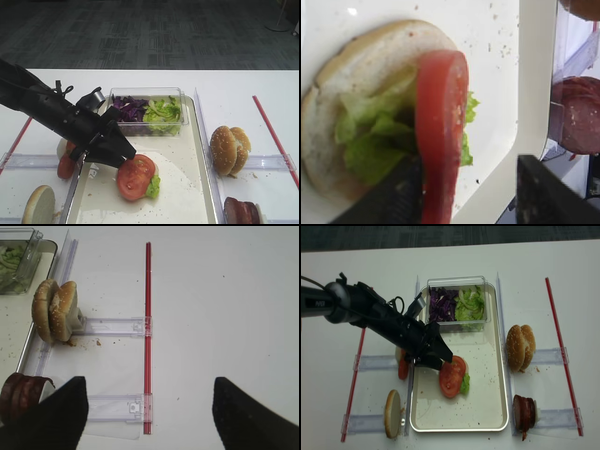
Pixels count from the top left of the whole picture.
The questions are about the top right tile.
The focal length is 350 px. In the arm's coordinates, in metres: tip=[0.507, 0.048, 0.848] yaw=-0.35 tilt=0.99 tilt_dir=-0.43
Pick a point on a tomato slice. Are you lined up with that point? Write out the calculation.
Tomato slice: at (442, 130)
Going straight down, the gripper lands at: (452, 171)
Error right in the picture: about -0.004 m
Error up in the picture: about 0.019 m
Picture right, in the arm's axes = (cos(yaw), sin(yaw)) = (cos(-0.35), sin(-0.35)) = (0.939, -0.343)
Picture up, in the arm's axes = (-sin(yaw), cos(yaw)) = (0.343, 0.939)
Move = error right * picture right + error up * picture up = -0.004 * (0.939, -0.343) + 0.019 * (0.343, 0.939) = (0.003, 0.019) m
Target = tip + move = (0.507, 0.048) + (0.003, 0.019) = (0.510, 0.067) m
Length of the move = sqrt(0.003^2 + 0.019^2) = 0.019 m
Lined up (within 0.02 m)? 0.019 < 0.02, so yes
